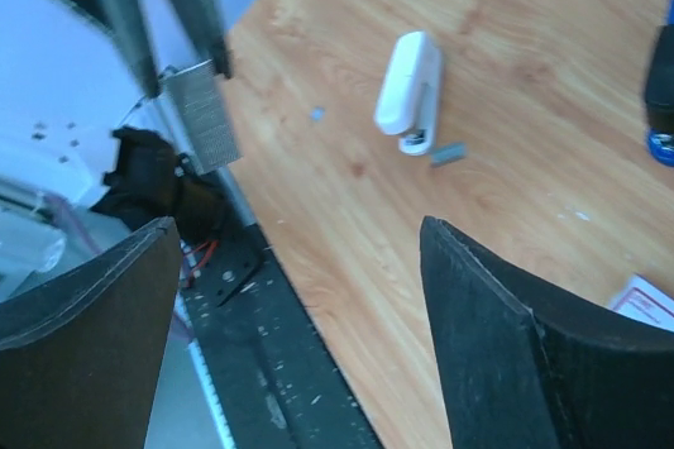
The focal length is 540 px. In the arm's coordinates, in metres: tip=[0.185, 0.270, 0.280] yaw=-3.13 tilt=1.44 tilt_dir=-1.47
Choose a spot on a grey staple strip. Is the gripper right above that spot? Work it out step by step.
Grey staple strip: pixel (200, 118)
Where the gripper would land: (557, 370)
Offset right in the picture ≈ 0.002 m
Offset up in the picture ≈ 0.017 m
Picture right, in the arm's axes = (cos(yaw), sin(yaw)) = (cos(-3.13), sin(-3.13)) = (-1.000, -0.012)
Picture up, in the arm's axes = (-sin(yaw), cos(yaw)) = (0.012, -1.000)
Move = offset right * picture right + offset up * picture up = 0.002 * (-1.000, -0.012) + 0.017 * (0.012, -1.000) = (-0.002, -0.017) m
New position = tip + move = (0.185, 0.270) + (-0.002, -0.017) = (0.183, 0.253) m
Length of the move = sqrt((-0.002)^2 + (-0.017)^2) = 0.017 m
Lined up (within 0.02 m)? 0.017 < 0.02, so yes
